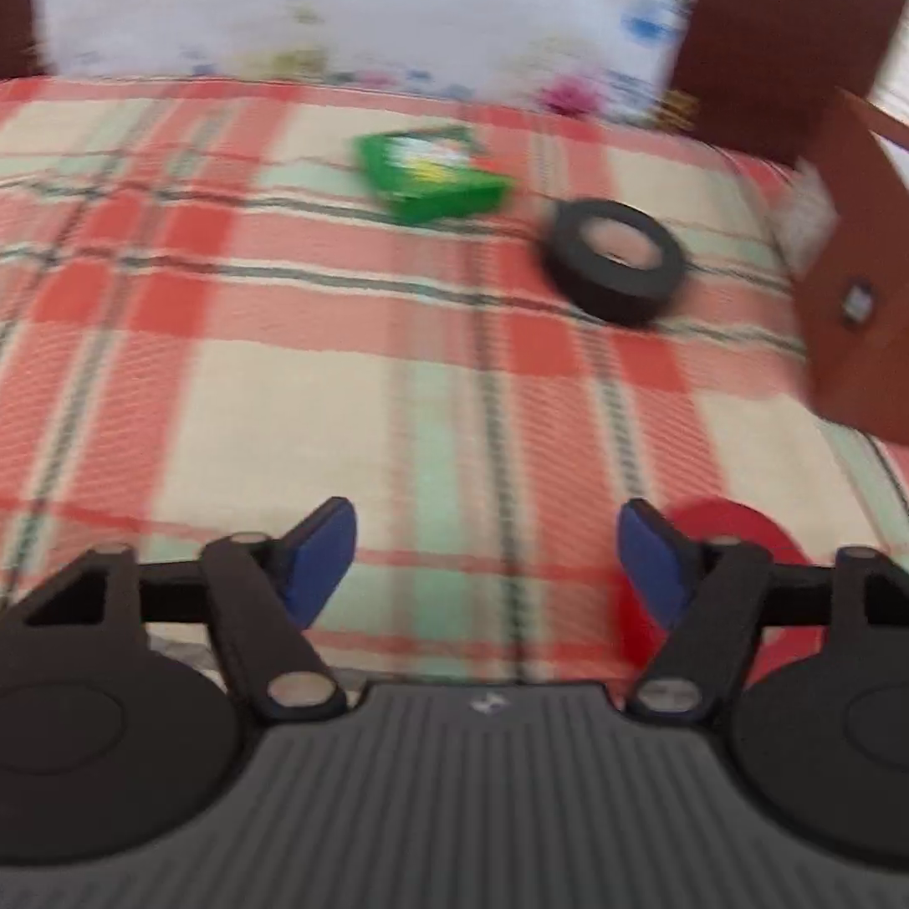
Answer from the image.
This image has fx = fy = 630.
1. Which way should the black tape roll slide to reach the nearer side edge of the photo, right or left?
right
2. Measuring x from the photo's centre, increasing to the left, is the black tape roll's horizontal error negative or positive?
negative
